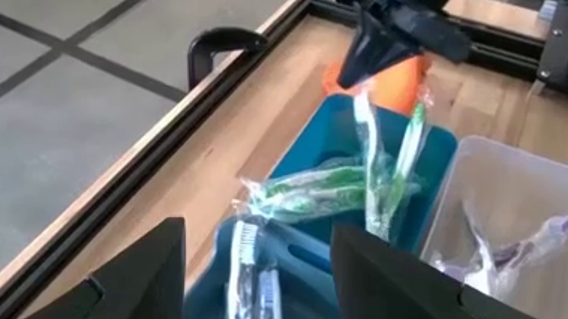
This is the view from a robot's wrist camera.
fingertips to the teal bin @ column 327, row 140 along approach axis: 0.381 meters.
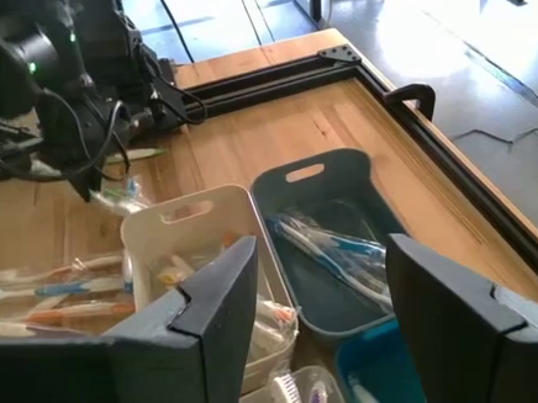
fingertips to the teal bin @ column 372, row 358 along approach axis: 0.175 meters.
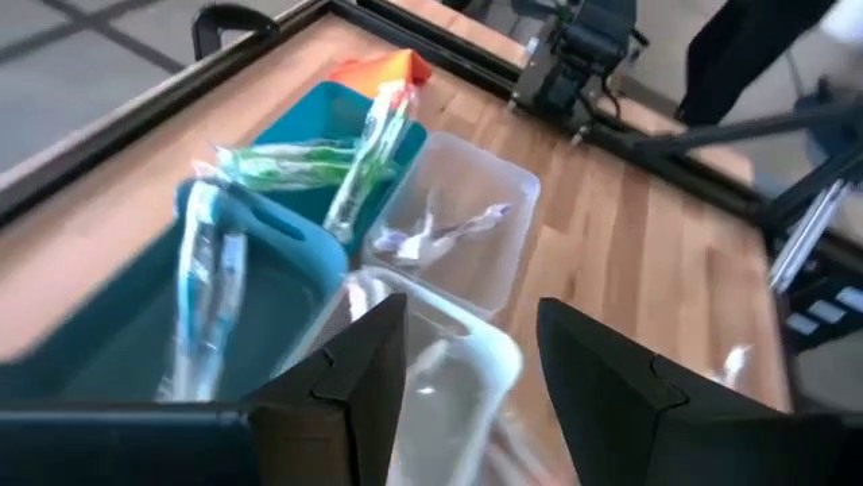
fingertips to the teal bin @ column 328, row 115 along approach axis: 0.401 meters.
